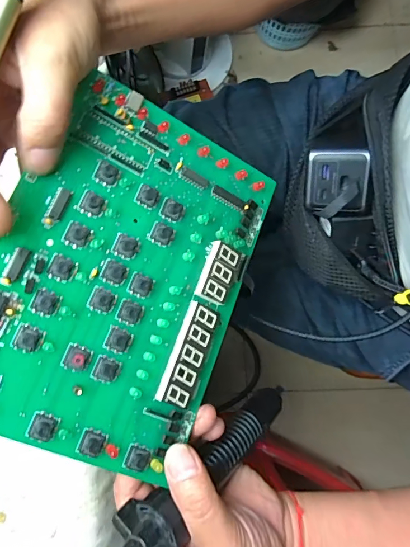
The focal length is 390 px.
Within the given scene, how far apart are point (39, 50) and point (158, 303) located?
0.158 metres

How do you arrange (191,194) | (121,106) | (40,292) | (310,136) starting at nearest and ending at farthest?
(40,292) → (121,106) → (191,194) → (310,136)

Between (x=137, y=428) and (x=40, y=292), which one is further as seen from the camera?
(x=137, y=428)

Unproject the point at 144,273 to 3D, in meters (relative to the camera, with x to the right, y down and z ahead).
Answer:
(-0.040, -0.002, 0.245)

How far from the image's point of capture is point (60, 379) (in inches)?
8.58

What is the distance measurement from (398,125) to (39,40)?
283mm

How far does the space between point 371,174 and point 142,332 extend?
0.711 ft

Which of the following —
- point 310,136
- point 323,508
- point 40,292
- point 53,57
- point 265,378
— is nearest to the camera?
point 53,57

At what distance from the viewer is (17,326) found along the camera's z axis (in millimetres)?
206

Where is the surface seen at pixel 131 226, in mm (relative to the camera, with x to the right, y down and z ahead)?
(-48, -31, 241)

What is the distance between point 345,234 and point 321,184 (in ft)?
0.180

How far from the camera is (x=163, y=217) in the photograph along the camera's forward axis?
0.251 meters

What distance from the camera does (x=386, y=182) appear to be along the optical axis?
0.312 m

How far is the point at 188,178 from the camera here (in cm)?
26.0

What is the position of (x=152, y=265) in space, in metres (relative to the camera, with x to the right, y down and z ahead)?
(-0.035, -0.007, 0.247)

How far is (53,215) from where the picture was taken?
0.701 ft

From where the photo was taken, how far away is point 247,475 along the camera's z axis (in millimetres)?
299

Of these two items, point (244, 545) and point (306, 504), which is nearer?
point (244, 545)

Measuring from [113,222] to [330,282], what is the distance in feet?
0.746

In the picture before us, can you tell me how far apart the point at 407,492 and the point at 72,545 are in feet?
0.831

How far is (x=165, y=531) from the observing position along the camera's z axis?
0.772 feet

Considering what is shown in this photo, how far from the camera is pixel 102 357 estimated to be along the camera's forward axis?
0.229m

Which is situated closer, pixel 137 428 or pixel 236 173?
pixel 137 428
